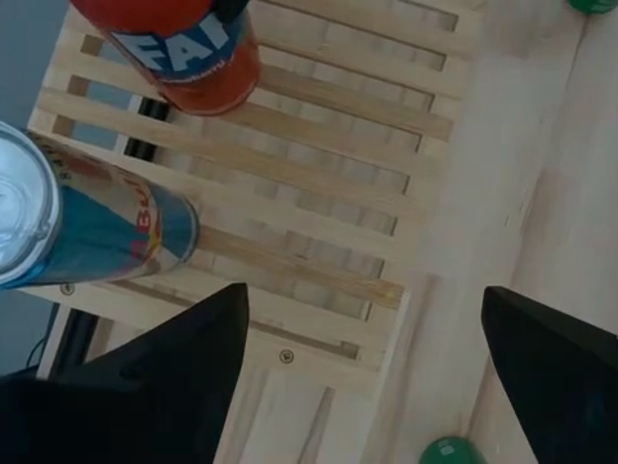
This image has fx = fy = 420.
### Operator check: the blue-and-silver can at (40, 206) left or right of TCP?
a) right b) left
b

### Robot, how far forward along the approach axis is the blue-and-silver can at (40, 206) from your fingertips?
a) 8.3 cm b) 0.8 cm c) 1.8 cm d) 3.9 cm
c

